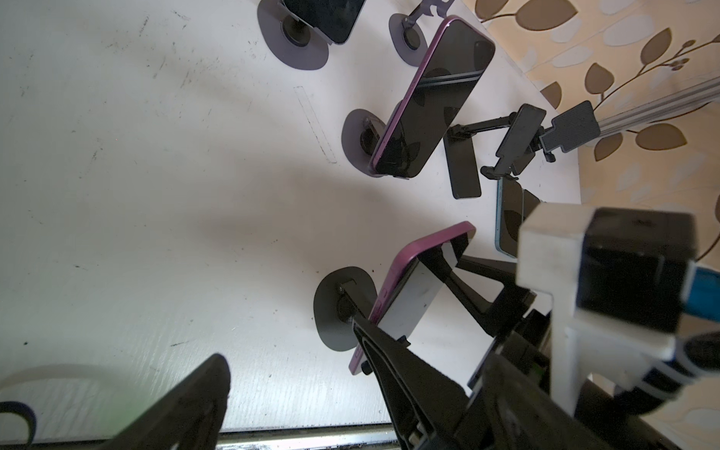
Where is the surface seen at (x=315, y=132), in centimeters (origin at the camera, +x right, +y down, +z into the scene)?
(-5.3, -10.0, 29.7)

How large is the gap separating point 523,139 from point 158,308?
463 mm

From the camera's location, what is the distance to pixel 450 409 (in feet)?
0.379

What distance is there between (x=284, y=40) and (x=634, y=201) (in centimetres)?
93.3

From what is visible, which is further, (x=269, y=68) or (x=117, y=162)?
(x=269, y=68)

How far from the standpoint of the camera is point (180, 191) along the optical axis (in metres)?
0.217

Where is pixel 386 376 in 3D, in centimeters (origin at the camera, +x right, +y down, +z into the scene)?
(1.6, 8.7, 15.9)

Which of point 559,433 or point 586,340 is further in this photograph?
point 586,340

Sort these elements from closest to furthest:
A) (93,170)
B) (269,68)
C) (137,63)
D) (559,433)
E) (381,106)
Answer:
(559,433) → (93,170) → (137,63) → (269,68) → (381,106)

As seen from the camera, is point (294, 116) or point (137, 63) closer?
point (137, 63)

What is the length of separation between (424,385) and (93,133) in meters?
0.280

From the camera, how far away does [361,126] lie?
33.4 cm

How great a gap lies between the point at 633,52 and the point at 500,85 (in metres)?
0.331

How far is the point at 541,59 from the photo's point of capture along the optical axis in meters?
0.643

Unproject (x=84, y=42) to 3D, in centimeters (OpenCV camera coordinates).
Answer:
(-21.5, -13.3, 19.6)

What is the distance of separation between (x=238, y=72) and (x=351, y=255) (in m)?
0.216

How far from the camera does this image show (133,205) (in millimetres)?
199

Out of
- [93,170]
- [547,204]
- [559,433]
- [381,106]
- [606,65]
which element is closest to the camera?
[559,433]

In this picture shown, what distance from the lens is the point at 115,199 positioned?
0.194m

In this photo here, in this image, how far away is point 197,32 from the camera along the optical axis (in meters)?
0.242

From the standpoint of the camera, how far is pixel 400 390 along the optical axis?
0.507 feet

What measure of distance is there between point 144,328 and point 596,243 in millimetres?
274

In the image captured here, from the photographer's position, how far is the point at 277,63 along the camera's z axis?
282 mm
